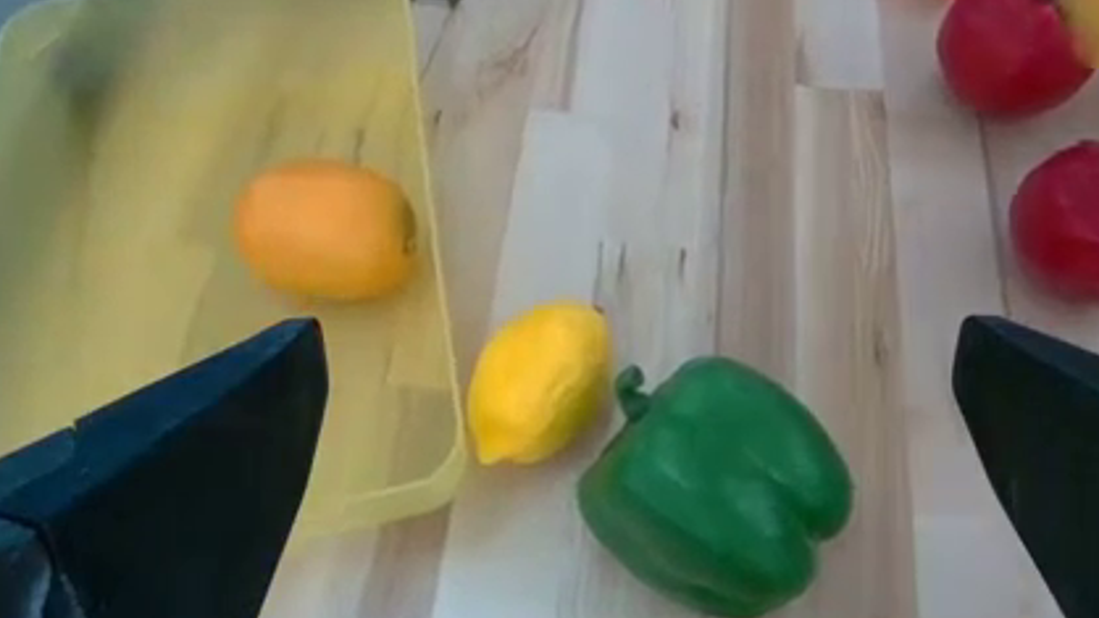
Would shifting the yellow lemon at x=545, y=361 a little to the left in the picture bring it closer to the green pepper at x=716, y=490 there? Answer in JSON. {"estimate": "no"}
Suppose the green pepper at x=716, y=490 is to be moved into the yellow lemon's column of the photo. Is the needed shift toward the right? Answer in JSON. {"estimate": "no"}
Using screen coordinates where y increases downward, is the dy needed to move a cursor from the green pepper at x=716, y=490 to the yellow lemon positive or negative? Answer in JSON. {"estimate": "negative"}
